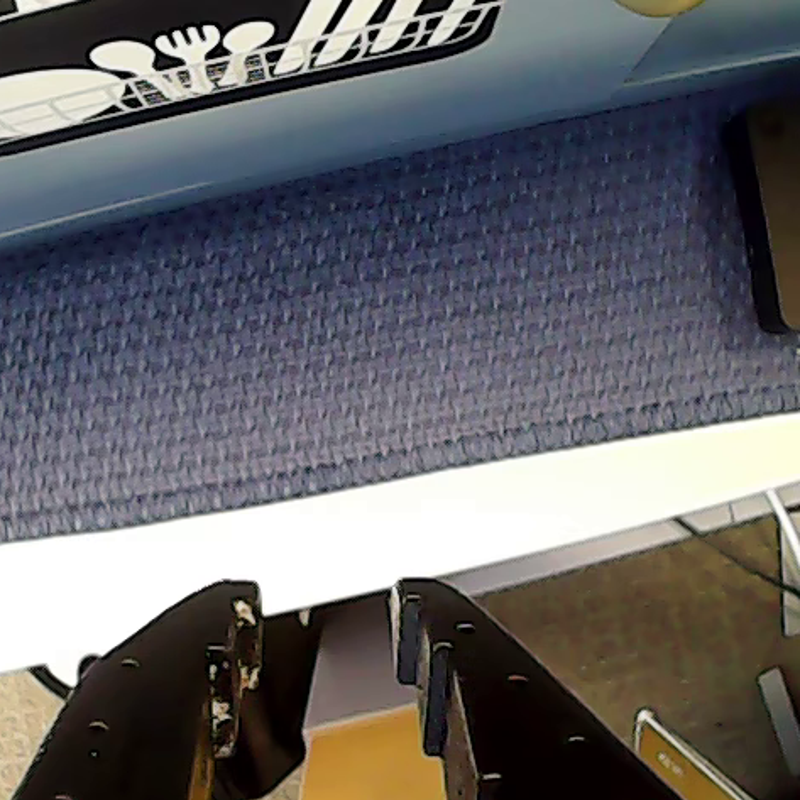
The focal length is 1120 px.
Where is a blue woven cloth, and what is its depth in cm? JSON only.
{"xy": [312, 339], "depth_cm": 29.1}
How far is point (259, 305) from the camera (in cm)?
29.0
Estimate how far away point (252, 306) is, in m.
0.290
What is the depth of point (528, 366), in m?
0.289
